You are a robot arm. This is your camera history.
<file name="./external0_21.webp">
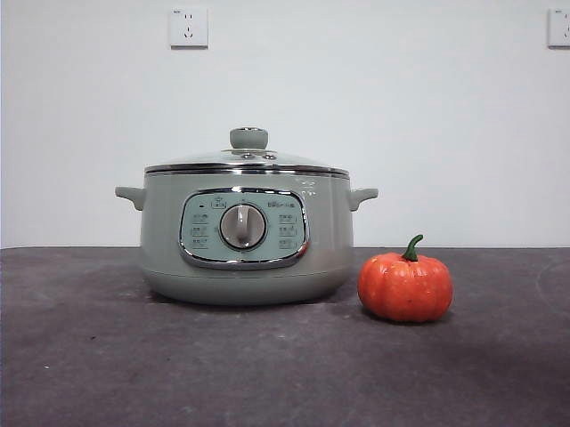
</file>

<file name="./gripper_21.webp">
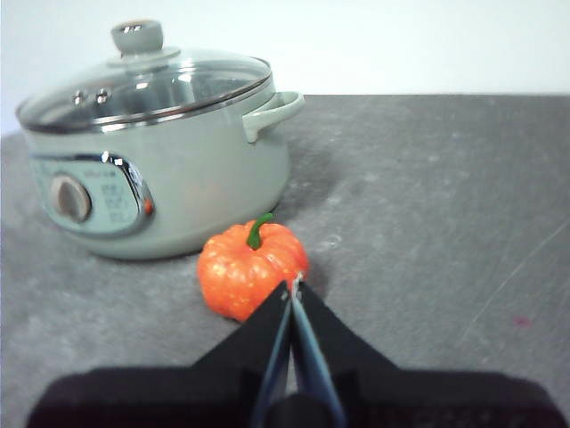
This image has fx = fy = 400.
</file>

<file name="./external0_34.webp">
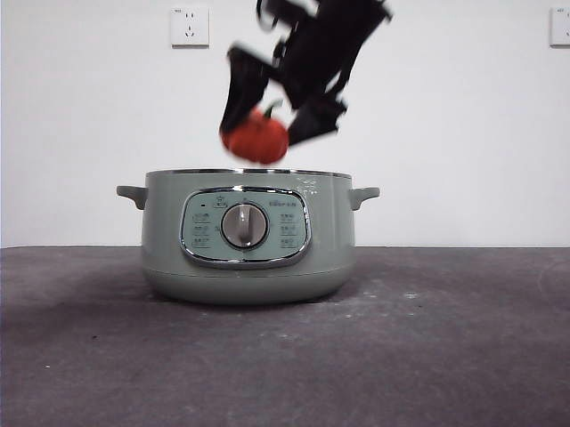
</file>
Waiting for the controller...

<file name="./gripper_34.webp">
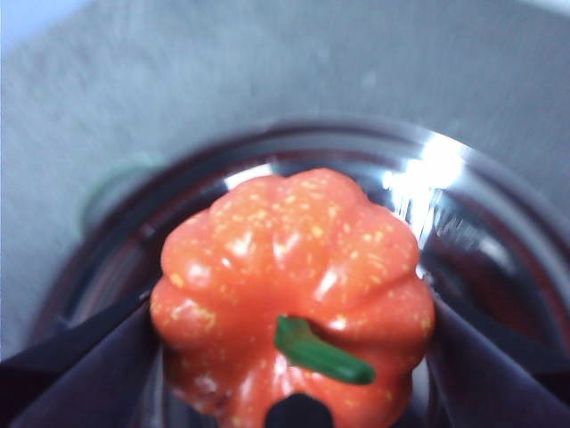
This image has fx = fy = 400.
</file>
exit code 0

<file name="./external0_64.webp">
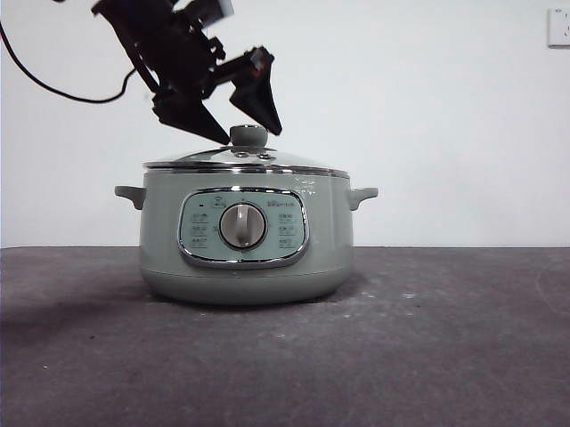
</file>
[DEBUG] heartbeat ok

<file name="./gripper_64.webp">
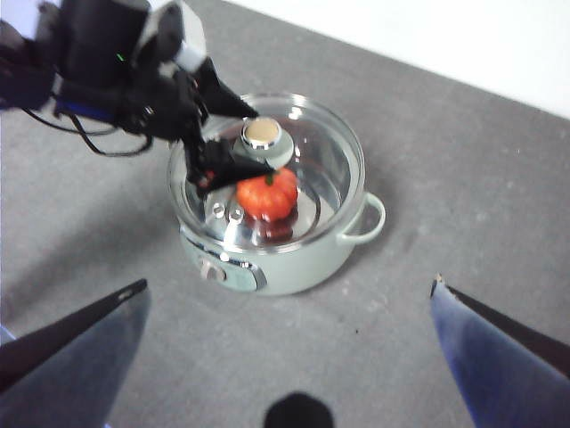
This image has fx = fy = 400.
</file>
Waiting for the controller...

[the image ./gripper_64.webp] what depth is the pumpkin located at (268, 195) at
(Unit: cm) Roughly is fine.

51

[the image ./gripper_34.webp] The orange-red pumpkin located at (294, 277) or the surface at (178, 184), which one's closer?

orange-red pumpkin located at (294, 277)

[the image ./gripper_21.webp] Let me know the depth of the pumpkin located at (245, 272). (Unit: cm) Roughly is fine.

28

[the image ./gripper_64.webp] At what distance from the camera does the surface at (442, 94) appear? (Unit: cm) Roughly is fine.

74

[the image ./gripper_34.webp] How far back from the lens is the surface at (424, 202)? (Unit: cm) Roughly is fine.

20

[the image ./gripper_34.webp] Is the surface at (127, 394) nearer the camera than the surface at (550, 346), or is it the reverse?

surface at (127, 394)

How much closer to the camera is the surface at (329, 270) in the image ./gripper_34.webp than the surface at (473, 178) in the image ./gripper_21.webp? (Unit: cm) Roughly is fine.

34

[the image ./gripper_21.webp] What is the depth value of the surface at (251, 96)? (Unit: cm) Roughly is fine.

35

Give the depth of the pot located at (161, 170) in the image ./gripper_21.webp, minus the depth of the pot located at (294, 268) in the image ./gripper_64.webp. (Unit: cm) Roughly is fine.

-14

